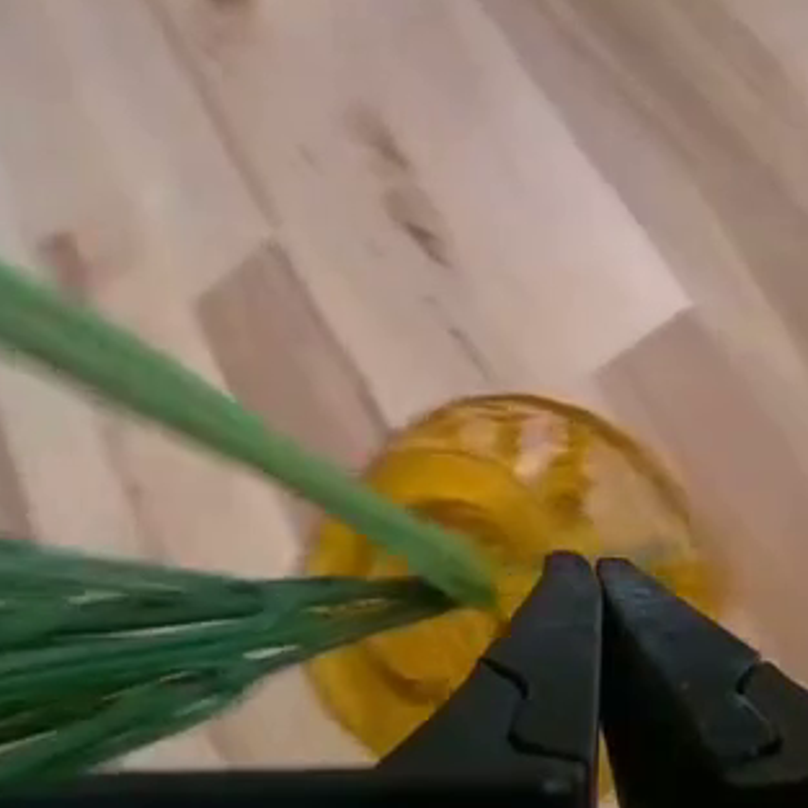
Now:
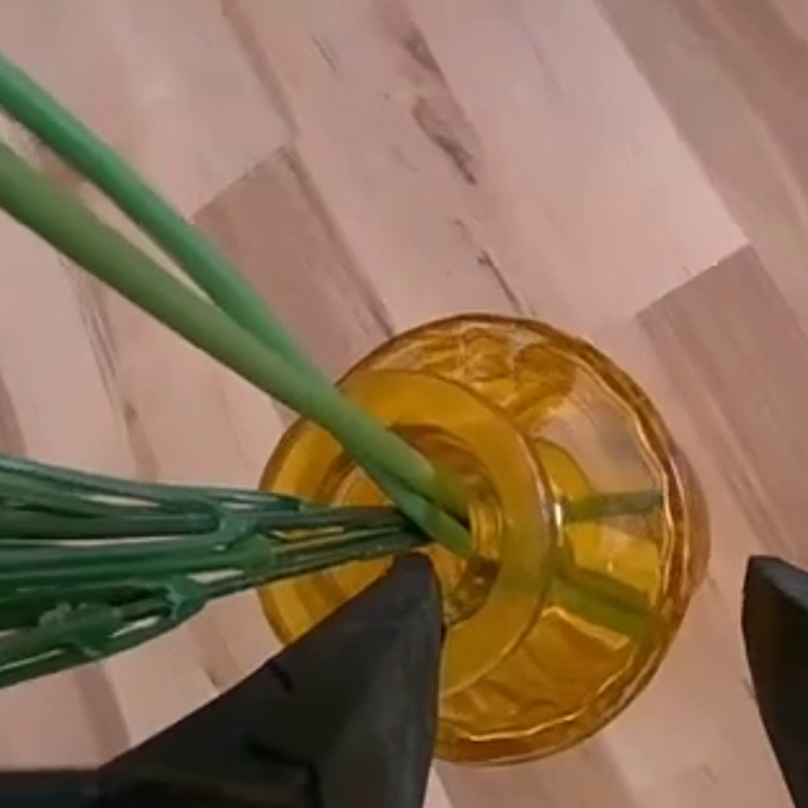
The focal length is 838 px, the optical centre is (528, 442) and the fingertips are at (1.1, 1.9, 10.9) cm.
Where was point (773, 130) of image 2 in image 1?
[709, 200]
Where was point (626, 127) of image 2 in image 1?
[577, 206]
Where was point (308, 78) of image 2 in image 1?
[290, 179]
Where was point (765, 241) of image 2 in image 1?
[707, 301]
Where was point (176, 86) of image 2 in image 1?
[171, 193]
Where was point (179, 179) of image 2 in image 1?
[175, 276]
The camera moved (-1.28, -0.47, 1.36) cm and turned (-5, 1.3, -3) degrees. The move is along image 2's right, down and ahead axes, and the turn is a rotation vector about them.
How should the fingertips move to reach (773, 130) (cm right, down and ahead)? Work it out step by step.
Match in image 1: (709, 200)
Lens distortion: small
Corrected for the turn = (709, 200) rotated by (5, -1.3, 3) degrees = (709, 130)
Disparity in x = 709 − 773 = -64 px
Pixels from centre = 709 − 528 = 181 px
Depth = (focal length × move right − pixels from centre × move ahead) ÷ disparity = (838 × (-1.28) − 181 × 1.36) ÷ (-64) = (-1072.64 − 246.16) ÷ (-64) = -1318.8 ÷ (-64) = 20.6 cm
Right of the camera = (x − centre x) × depth ÷ focal length = (773 − 528) × 20.6 ÷ 838 = 6.0 cm
Down from the camera = (y − centre y) × depth ÷ focal length = (130 − 442) × 20.6 ÷ 838 = -7.7 cm
From the fingertips = (right, down, depth) − fingertips = (6.0, -7.7, 20.6) − (1.1, 1.9, 10.9) = (4.9, -9.6, 9.7) cm
Is that point where the fingertips would close? no
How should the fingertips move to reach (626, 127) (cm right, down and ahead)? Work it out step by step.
Match in image 1: (577, 206)
Lens distortion: small
Corrected for the turn = (577, 206) rotated by (5, -1.3, 3) degrees = (574, 128)
Disparity in x = 574 − 626 = -52 px
Pixels from centre = 574 − 528 = 46 px
Depth = (focal length × move right − pixels from centre × move ahead) ÷ disparity = (838 × (-1.28) − 46 × 1.36) ÷ (-52) = (-1072.64 − 62.56) ÷ (-52) = -1135.2 ÷ (-52) = 21.8 cm
Right of the camera = (x − centre x) × depth ÷ focal length = (626 − 528) × 21.8 ÷ 838 = 2.5 cm
Down from the camera = (y − centre y) × depth ÷ focal length = (127 − 442) × 21.8 ÷ 838 = -8.2 cm
From the fingertips = (right, down, depth) − fingertips = (2.5, -8.2, 21.8) − (1.1, 1.9, 10.9) = (1.4, -10.1, 10.9) cm
Is that point where the fingertips would close? no
